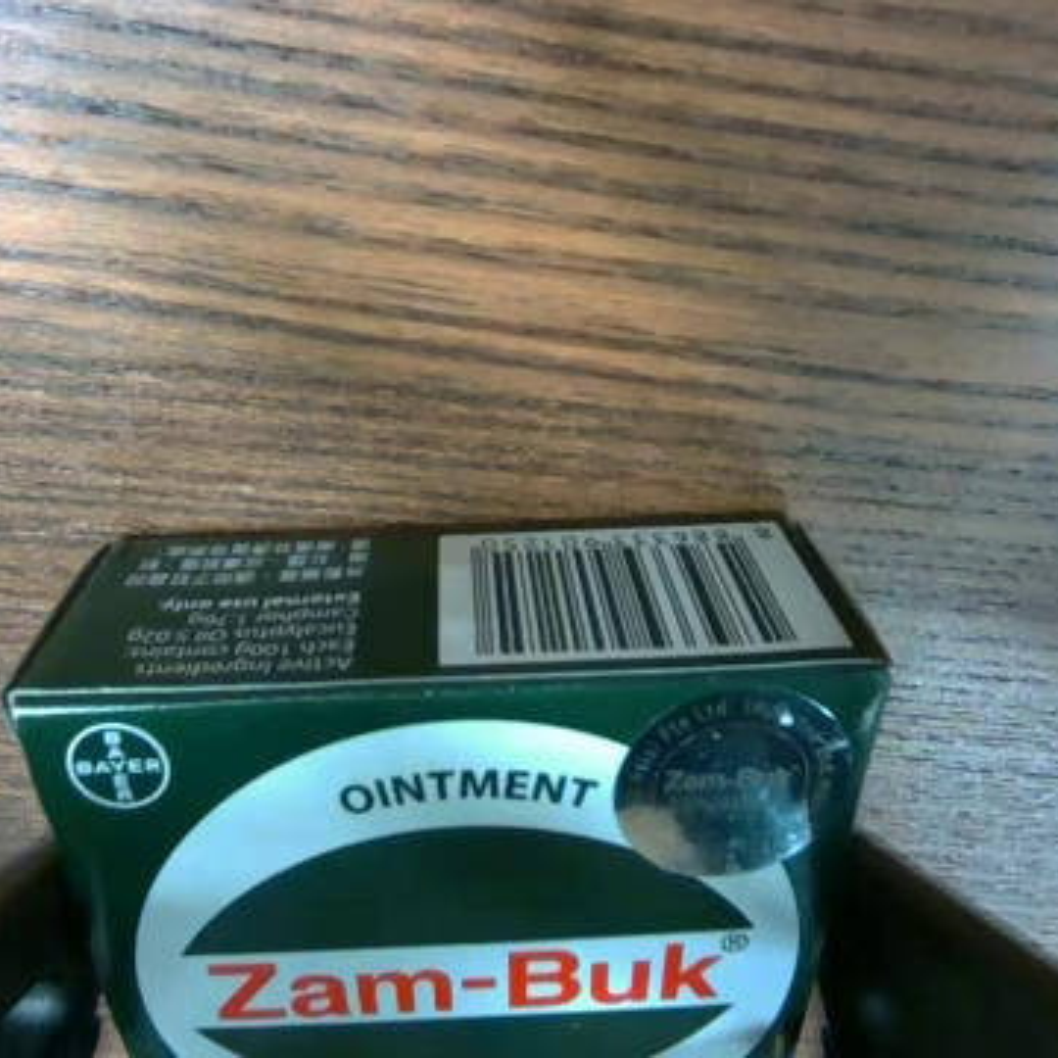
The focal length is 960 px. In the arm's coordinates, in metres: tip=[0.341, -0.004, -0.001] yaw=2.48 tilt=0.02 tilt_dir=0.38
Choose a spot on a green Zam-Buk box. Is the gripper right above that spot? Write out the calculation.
Green Zam-Buk box: at (451, 762)
Spot straight below the gripper: (461, 869)
Offset right in the image ≈ 0.000 m
Offset up in the image ≈ 0.026 m
Image right, in the arm's axes = (cos(yaw), sin(yaw)) = (cos(2.48), sin(2.48)) = (-0.789, 0.614)
Image up, in the arm's axes = (-sin(yaw), cos(yaw)) = (-0.614, -0.789)
Move = offset right * image right + offset up * image up = 0.000 * (-0.789, 0.614) + 0.026 * (-0.614, -0.789) = (-0.016, -0.021) m
Target = tip + move = (0.341, -0.004) + (-0.016, -0.021) = (0.325, -0.025) m
Distance to move = sqrt((-0.016)^2 + (-0.021)^2) = 0.026 m
Lined up (within 0.02 m)? 0.026 >= 0.02, so no
